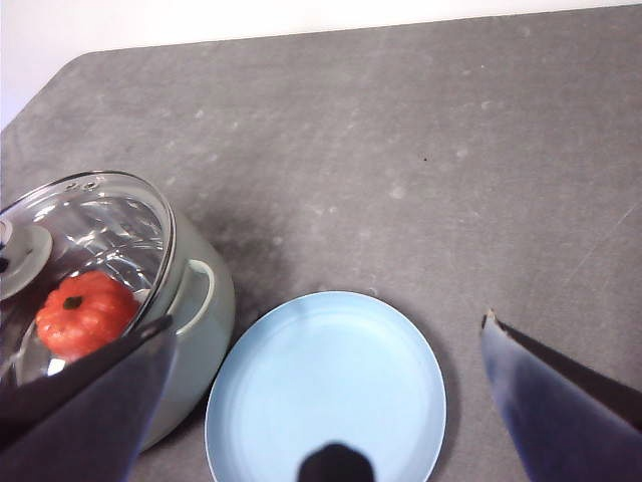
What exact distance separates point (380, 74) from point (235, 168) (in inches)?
9.55

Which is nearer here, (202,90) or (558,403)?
(558,403)

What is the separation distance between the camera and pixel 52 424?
0.258 feet

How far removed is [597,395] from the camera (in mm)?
87

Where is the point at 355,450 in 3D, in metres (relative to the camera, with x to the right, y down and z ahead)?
(0.021, 0.166, 0.359)

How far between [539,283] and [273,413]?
0.259 m

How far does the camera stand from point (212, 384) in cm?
41.1

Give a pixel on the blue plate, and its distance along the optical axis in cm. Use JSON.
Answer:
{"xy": [327, 386], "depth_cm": 39.5}

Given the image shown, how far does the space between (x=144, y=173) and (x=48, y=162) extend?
20.8 centimetres

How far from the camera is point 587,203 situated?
1.420 ft

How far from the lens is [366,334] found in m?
0.409

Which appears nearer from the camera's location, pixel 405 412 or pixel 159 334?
pixel 159 334

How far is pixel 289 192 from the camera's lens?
1.801 feet

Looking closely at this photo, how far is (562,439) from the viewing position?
0.310 ft

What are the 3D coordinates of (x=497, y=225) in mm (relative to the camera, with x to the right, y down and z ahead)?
(165, -14, 445)

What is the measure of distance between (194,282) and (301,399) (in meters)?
0.138

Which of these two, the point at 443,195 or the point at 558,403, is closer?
the point at 558,403

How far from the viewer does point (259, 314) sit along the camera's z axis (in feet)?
1.501
